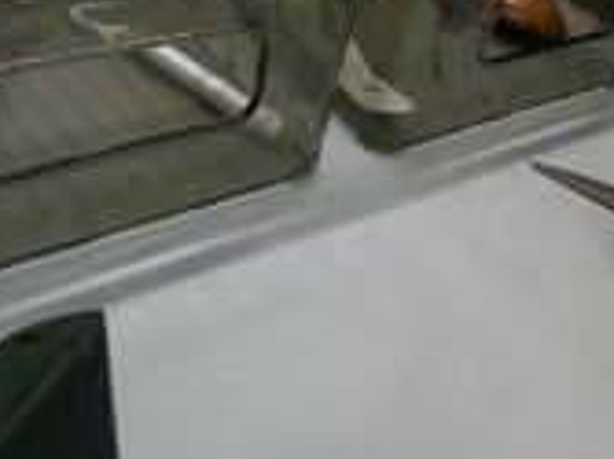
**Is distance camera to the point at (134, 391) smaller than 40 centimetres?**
Yes

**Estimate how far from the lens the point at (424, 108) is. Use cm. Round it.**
28 centimetres

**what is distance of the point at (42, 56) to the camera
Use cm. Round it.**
18 centimetres

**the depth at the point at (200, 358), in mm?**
208 millimetres

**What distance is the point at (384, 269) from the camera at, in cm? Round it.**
24 centimetres

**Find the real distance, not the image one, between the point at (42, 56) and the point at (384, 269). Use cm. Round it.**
11 centimetres

